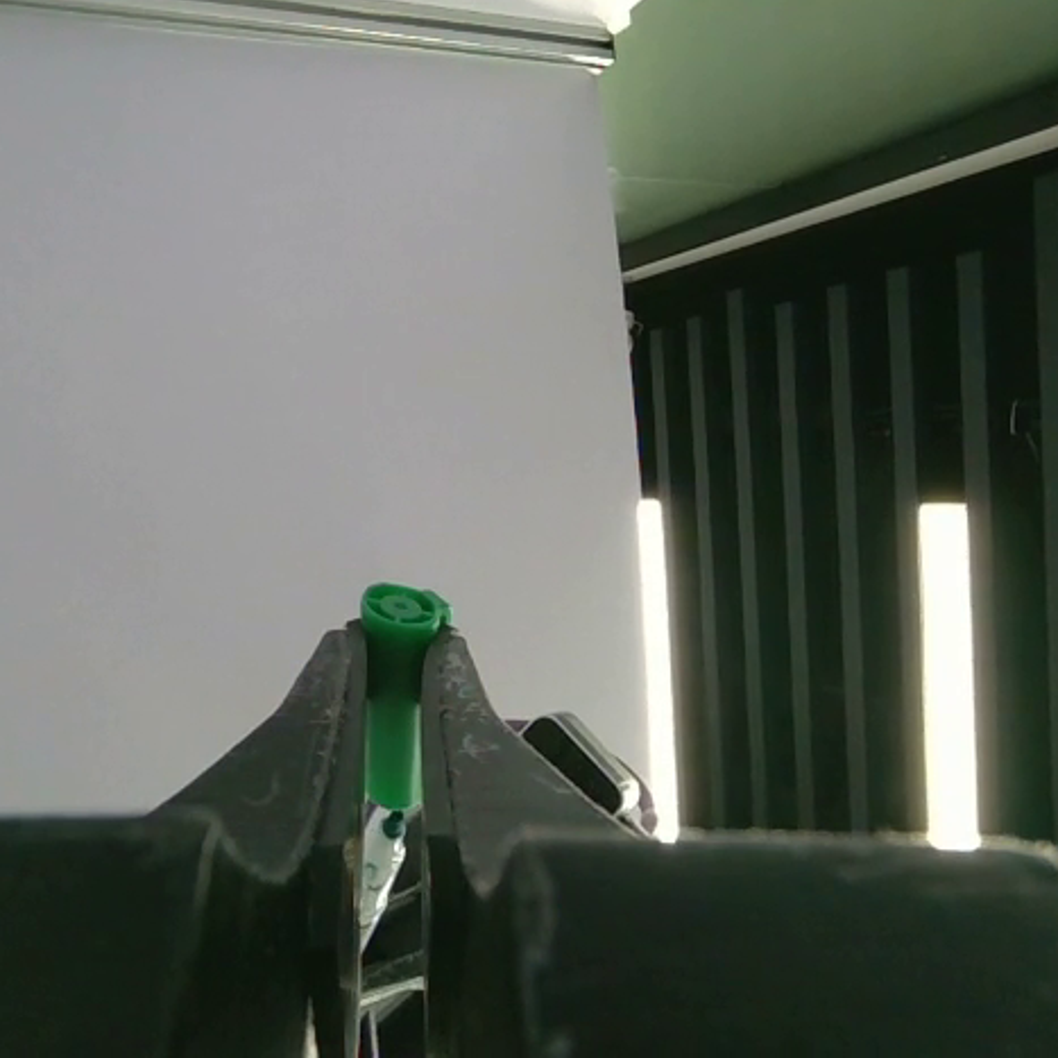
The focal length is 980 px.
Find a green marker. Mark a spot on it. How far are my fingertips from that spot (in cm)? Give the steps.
Where the fingertips would meet: pixel (389, 647), depth ≈ 14.9 cm
Green marker: pixel (402, 615), depth ≈ 13.6 cm
Forward = object depth − fingertip depth = 13.6 − 14.9 = -1.3 cm
Right of the fingertips ≈ 0.2 cm
Down from the fingertips ≈ -0.6 cm
Distance = √(forward² + right² + down²) = √((-1.3)² + 0.2² + (-0.6)²) = 1.4 cm
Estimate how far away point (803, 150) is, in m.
2.352
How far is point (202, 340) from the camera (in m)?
0.801
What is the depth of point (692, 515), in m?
3.219
